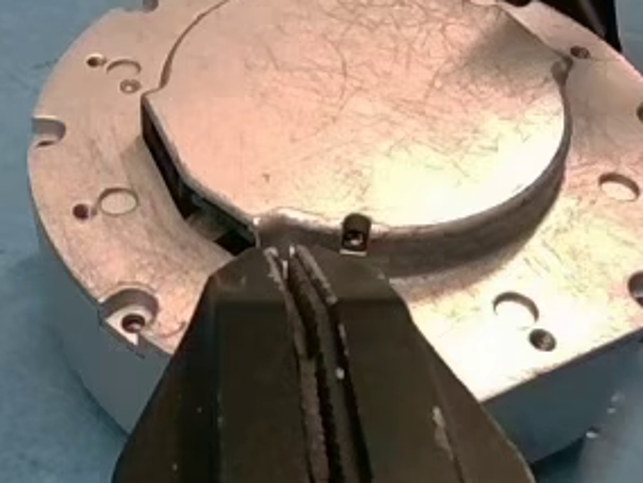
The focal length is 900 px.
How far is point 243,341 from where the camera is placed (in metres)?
0.074

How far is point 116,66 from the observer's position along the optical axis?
14.1 cm

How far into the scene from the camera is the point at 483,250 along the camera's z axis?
12.2 centimetres

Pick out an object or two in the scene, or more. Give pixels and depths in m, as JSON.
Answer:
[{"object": "lid", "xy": [356, 105], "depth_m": 0.131}]

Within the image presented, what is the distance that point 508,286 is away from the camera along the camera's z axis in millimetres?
120

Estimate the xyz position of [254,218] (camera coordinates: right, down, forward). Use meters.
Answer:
(-0.009, -0.003, 0.113)

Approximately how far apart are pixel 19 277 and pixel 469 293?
7.8 centimetres

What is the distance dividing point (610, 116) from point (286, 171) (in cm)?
5.5

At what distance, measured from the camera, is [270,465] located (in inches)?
2.50

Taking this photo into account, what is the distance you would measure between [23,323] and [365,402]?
9.0 cm

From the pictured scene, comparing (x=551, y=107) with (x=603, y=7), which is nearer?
(x=551, y=107)

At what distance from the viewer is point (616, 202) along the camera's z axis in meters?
0.132

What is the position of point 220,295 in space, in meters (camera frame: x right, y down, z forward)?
(-0.009, 0.005, 0.082)

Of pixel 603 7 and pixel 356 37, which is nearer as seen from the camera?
pixel 356 37

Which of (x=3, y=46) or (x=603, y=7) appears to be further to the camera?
(x=3, y=46)

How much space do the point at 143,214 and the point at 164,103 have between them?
17 millimetres

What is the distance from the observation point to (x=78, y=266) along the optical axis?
0.113 m

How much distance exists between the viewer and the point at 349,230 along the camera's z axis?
0.115 meters
